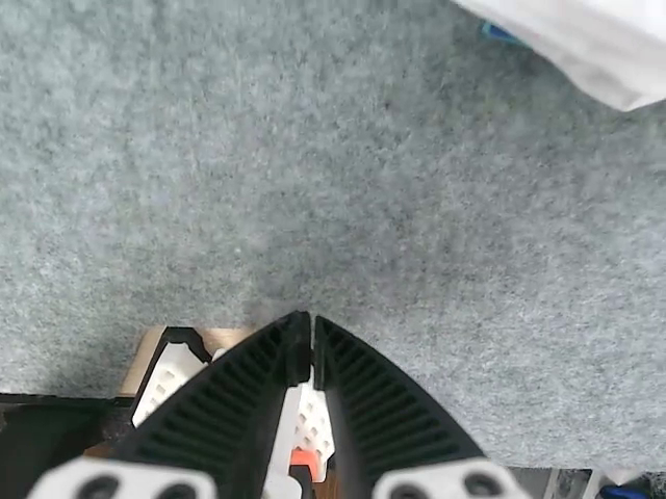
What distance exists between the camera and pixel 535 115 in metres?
0.165

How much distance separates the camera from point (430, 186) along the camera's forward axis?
182mm

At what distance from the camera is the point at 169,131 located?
17.8 centimetres

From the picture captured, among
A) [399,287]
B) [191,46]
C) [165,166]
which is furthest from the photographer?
[399,287]

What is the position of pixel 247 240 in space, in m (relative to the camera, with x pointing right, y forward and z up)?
(-0.041, 0.200, 0.004)

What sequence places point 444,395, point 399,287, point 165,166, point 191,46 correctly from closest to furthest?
point 191,46, point 165,166, point 399,287, point 444,395

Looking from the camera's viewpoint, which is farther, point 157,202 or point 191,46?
point 157,202

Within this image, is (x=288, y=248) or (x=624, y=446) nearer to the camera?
(x=288, y=248)

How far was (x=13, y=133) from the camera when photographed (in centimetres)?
18.3

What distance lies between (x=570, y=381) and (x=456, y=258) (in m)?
0.092

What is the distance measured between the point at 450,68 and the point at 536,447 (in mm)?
205

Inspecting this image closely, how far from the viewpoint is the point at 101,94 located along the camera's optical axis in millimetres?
173

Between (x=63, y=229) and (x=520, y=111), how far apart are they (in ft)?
0.628

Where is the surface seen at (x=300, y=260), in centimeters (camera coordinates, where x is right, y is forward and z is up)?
(-1.9, 20.3, -0.4)

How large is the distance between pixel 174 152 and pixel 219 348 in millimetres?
103

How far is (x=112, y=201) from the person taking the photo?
0.195 m

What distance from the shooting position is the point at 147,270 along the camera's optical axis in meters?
0.212

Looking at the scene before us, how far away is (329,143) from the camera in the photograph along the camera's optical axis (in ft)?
0.577

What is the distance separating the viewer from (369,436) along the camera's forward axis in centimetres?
8.9

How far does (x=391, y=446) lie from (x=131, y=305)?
0.175 m

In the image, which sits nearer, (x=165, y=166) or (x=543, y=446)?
(x=165, y=166)

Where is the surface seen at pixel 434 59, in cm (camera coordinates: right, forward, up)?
(3.1, 15.8, 6.4)

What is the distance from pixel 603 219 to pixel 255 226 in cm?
13.9
